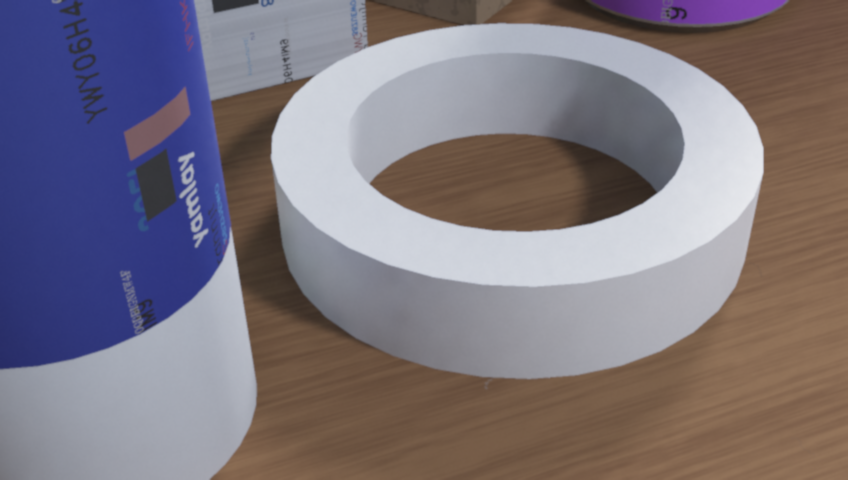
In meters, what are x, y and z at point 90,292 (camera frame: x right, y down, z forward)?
(-0.049, 0.008, 0.155)

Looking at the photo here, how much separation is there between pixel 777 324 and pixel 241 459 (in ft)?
0.372

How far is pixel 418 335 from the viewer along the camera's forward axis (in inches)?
8.29

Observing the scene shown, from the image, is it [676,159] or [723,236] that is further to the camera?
[676,159]

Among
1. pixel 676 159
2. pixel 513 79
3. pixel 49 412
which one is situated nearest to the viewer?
pixel 49 412

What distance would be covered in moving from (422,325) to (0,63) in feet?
0.331

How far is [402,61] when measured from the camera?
0.268 meters

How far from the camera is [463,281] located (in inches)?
7.80

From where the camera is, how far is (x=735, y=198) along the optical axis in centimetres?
21.8

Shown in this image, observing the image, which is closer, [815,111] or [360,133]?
[360,133]

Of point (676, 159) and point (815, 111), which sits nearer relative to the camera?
point (676, 159)

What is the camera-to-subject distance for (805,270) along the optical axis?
0.776ft

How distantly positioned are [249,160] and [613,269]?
0.377ft

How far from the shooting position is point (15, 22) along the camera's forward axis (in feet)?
0.423

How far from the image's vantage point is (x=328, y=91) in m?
0.256

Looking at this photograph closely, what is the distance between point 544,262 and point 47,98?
3.93 inches

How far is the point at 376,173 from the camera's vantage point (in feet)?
0.885

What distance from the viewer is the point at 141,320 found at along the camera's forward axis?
164 mm

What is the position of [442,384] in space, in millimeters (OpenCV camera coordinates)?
(4, 29, 211)

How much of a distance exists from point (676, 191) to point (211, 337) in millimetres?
101

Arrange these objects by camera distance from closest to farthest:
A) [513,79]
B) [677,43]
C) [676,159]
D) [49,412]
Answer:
[49,412] < [676,159] < [513,79] < [677,43]

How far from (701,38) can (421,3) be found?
0.088 metres

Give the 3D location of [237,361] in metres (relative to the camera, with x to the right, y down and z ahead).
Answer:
(-0.034, 0.022, 0.192)
